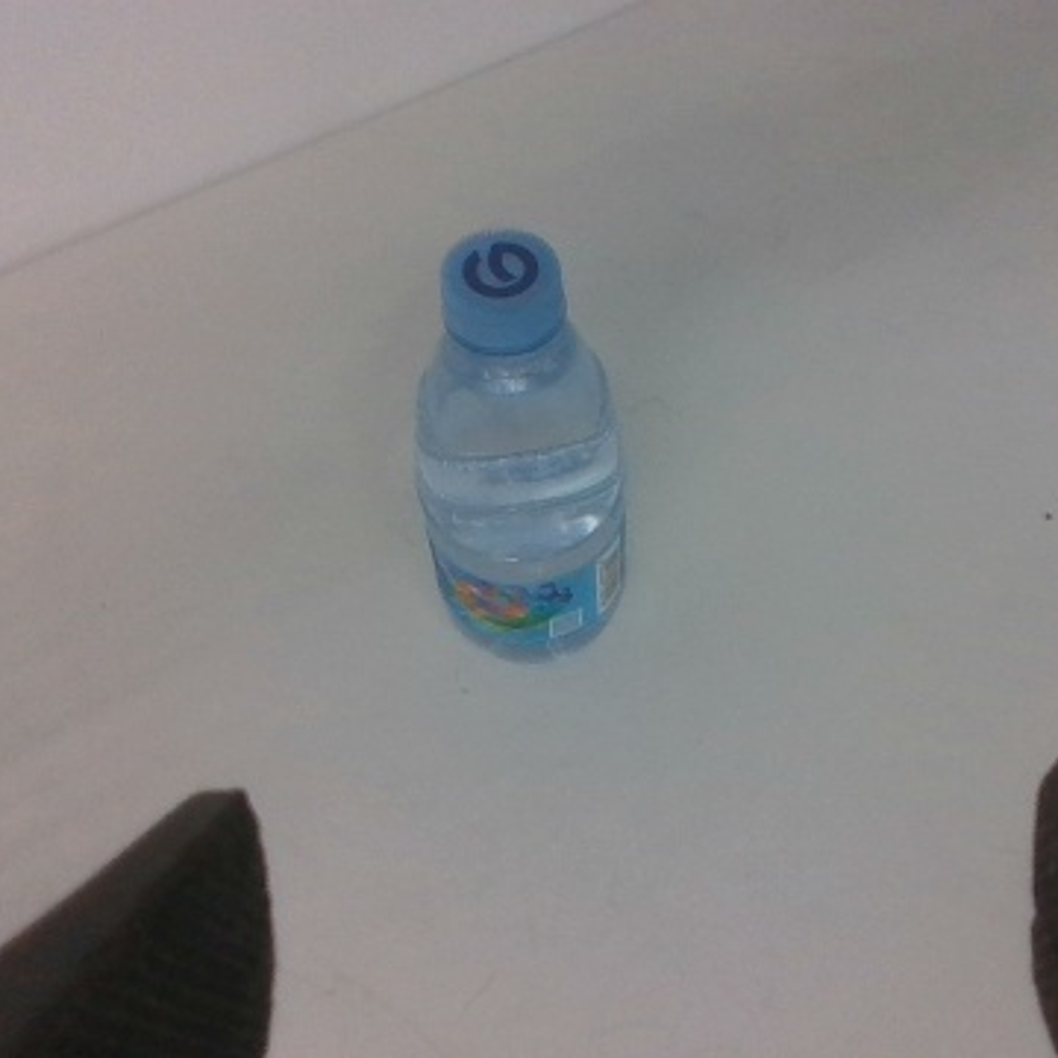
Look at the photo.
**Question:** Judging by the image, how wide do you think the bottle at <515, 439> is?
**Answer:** 5.8 centimetres

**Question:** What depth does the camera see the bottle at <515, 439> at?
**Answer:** 36.8 centimetres

